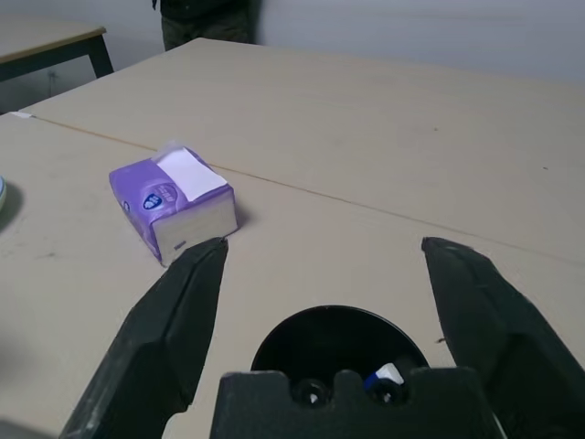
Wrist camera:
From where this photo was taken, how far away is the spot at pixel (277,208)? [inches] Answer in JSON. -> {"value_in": 17.4}
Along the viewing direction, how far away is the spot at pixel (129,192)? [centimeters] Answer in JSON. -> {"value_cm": 37.6}
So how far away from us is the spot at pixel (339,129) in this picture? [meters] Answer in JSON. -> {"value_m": 0.604}
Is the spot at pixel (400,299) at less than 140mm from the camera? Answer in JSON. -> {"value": false}
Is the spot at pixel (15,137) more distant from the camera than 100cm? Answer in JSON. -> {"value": false}
